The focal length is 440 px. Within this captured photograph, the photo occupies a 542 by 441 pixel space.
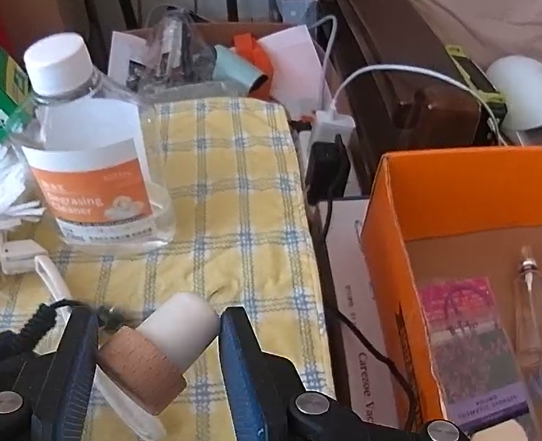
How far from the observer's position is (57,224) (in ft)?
0.784

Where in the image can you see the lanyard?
(42, 320)

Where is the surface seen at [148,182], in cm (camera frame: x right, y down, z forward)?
(-6.3, -2.0, 22.1)

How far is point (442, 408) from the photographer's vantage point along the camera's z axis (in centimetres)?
20.2

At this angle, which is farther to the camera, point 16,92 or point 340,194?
point 340,194

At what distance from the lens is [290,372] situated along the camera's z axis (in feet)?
0.319

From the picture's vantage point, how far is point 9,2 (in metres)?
0.552

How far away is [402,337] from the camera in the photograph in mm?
277

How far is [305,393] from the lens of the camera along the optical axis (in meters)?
0.086

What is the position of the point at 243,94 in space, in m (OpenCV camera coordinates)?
(-0.032, -0.166, 0.576)

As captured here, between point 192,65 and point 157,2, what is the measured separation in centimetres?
44.2

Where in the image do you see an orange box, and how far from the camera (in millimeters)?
[470, 195], 351 millimeters

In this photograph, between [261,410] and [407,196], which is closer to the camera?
[261,410]

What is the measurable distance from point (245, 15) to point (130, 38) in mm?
467

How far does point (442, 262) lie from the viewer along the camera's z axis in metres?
0.365

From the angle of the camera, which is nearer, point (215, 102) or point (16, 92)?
point (16, 92)

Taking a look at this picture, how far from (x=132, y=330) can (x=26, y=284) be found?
178mm

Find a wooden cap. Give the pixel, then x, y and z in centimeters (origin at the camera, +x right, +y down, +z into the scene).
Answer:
[160,361], at (-2.6, 3.5, 10.3)

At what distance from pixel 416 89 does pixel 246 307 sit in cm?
30.2

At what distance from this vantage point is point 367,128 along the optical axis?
1.744ft
